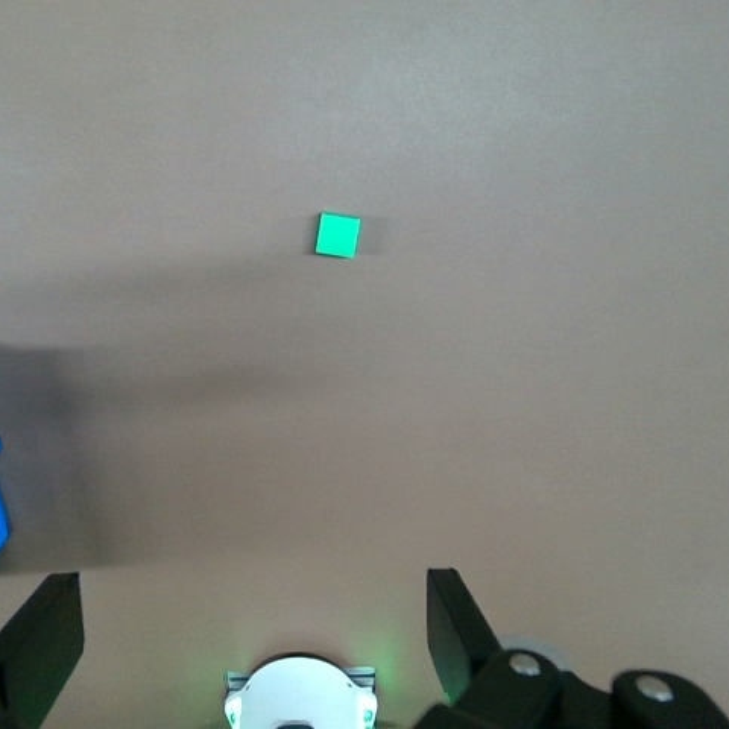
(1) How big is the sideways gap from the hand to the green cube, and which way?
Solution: Right 5.5 cm
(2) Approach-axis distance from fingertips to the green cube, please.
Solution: 38.2 cm
